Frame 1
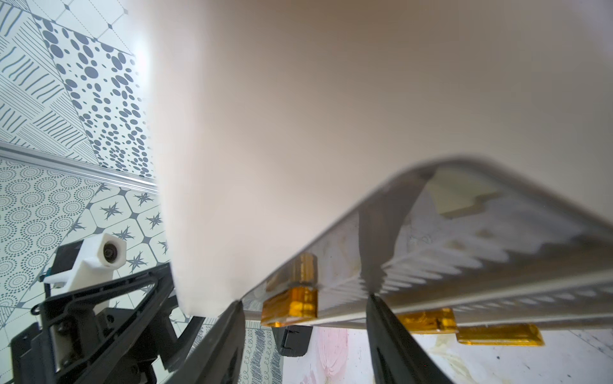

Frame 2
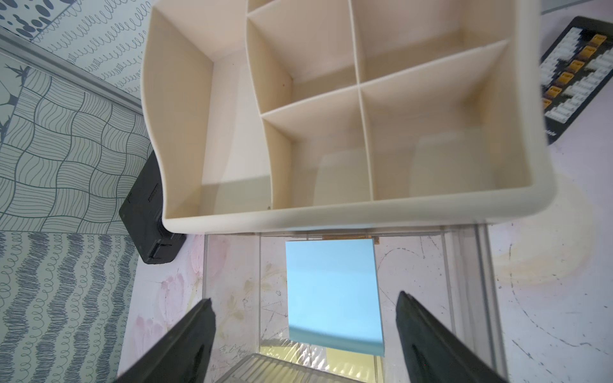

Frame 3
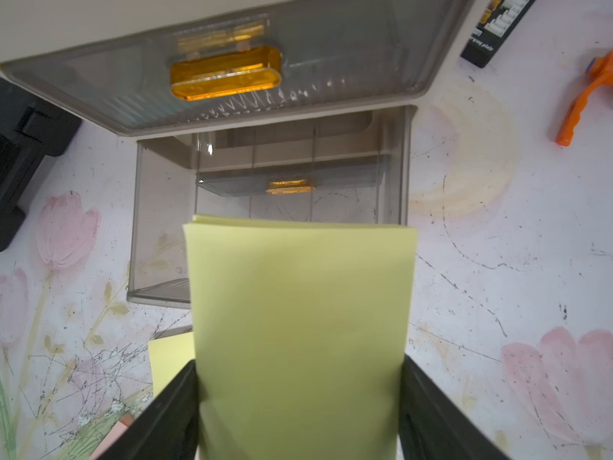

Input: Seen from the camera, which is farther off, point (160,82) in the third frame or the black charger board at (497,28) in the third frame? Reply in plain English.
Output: Comparing point (160,82) in the third frame with the black charger board at (497,28) in the third frame, the object at greater depth is the black charger board at (497,28) in the third frame.
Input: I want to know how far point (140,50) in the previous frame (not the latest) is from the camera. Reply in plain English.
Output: In camera coordinates, point (140,50) in the previous frame (not the latest) has a depth of 43.4 cm.
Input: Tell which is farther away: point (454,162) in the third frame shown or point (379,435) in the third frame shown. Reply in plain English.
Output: Of point (454,162) in the third frame shown and point (379,435) in the third frame shown, the one farther from the camera is point (454,162) in the third frame shown.
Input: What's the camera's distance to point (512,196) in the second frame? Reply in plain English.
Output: Measured from the camera, point (512,196) in the second frame is 7.4 cm away.
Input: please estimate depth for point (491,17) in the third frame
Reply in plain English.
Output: The distance between the lens and point (491,17) in the third frame is 28.5 cm.
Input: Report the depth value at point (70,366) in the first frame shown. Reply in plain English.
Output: The range from the camera to point (70,366) in the first frame shown is 12.8 cm.
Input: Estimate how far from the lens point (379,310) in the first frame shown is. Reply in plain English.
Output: By my estimate, point (379,310) in the first frame shown is 8.3 cm from the camera.
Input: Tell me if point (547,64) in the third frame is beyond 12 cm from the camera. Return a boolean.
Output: true
